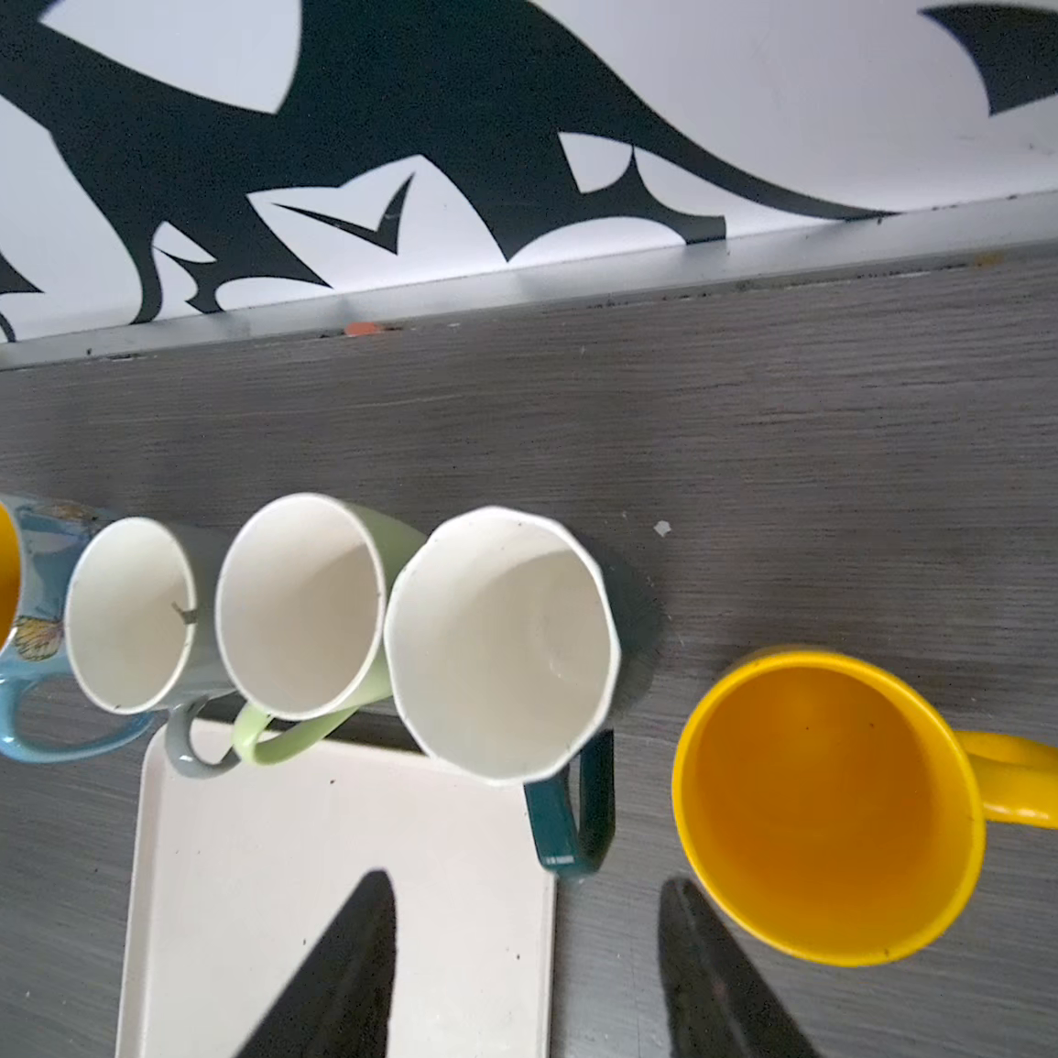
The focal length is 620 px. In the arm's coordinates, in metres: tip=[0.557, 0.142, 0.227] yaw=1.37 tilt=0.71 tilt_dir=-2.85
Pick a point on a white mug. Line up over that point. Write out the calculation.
White mug: pixel (317, 559)
Spot straight below the gripper: (702, 742)
Gap right in the image ≈ -0.148 m
Gap up in the image ≈ 0.073 m
Image right, in the arm's axes = (cos(yaw), sin(yaw)) = (cos(1.37), sin(1.37)) = (0.199, 0.980)
Image up, in the arm's axes = (-sin(yaw), cos(yaw)) = (-0.980, 0.199)
Move = gap right × image right + gap up × image up = -0.148 × (0.199, 0.980) + 0.073 × (-0.980, 0.199) = (-0.101, -0.131) m
Target = tip + move = (0.557, 0.142) + (-0.101, -0.131) = (0.456, 0.011) m
Distance to move = √((-0.101)² + (-0.131)²) = 0.165 m
Already lined up (within 0.02 m)? 0.165 ≥ 0.02, so no
